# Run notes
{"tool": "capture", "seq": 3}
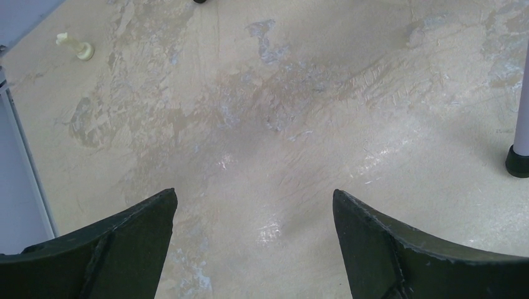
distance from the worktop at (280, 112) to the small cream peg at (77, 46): 287 millimetres
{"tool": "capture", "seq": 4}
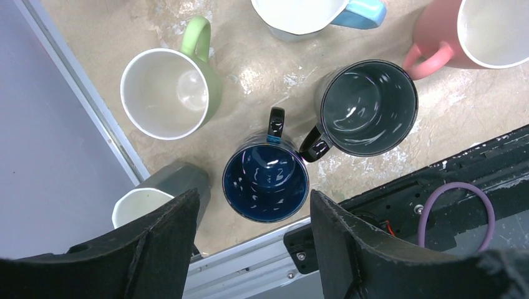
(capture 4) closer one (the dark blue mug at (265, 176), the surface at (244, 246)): the dark blue mug at (265, 176)
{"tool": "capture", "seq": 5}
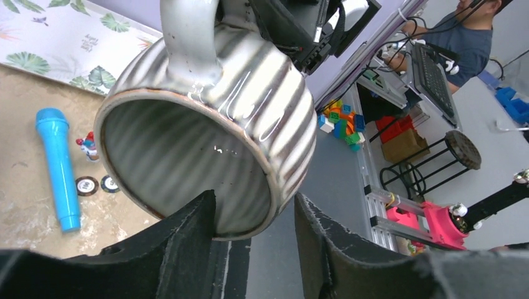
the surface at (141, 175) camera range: 150 millimetres
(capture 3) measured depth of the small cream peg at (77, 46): 345 millimetres
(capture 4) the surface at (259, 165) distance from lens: 334 millimetres
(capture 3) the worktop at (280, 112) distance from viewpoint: 280 millimetres
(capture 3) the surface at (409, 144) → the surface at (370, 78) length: 73 millimetres
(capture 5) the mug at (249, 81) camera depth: 101 millimetres
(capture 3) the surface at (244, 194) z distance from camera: 278 millimetres
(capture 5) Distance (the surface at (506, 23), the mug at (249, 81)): 3363 millimetres
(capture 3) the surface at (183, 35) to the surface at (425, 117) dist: 285 millimetres
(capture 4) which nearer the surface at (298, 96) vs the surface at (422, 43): the surface at (422, 43)
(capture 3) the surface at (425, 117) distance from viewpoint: 242 millimetres
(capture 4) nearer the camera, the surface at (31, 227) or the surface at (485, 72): the surface at (31, 227)
